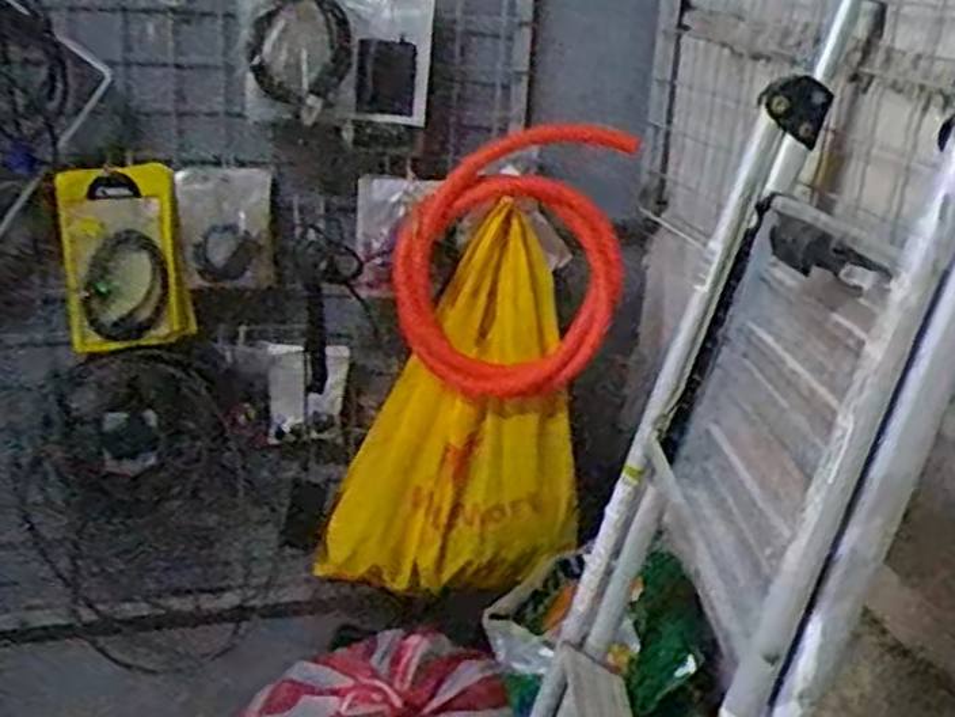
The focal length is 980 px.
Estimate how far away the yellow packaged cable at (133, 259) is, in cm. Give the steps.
Edge pixels: (108, 167), (134, 348)
Actual span ≈ 19.1 cm
Span in pixels = √((134 − 108)² + (348 − 167)²) = 183 px
Distance from the camera = focal length × actual span ÷ span in pixels = 980 × 19.1 ÷ 183 = 102.3 cm
